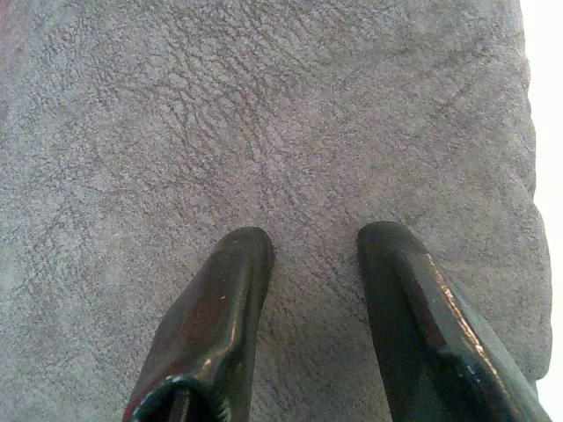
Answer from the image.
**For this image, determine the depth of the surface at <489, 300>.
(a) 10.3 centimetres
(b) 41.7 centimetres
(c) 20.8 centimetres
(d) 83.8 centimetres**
a

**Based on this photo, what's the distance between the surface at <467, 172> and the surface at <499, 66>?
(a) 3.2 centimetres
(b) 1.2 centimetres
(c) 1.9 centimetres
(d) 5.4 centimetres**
a

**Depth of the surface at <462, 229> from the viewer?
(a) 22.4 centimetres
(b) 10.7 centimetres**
b

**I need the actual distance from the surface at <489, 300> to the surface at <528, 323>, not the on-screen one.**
1.3 centimetres

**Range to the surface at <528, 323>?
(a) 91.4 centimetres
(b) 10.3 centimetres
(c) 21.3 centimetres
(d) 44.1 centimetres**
b

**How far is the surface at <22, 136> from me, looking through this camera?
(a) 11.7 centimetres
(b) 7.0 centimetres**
a

